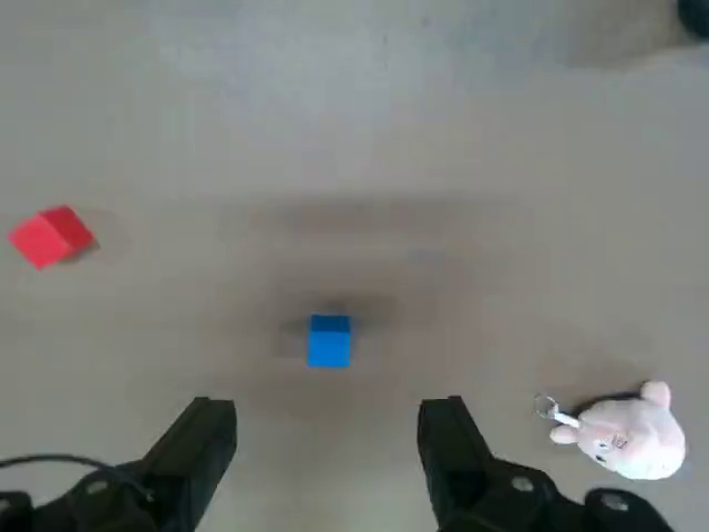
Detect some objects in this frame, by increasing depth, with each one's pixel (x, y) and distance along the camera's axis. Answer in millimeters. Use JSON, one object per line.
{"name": "red cube", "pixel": [53, 235], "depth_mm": 330}
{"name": "blue cube", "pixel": [330, 335], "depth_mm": 371}
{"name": "pink plush keychain", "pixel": [637, 438], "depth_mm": 390}

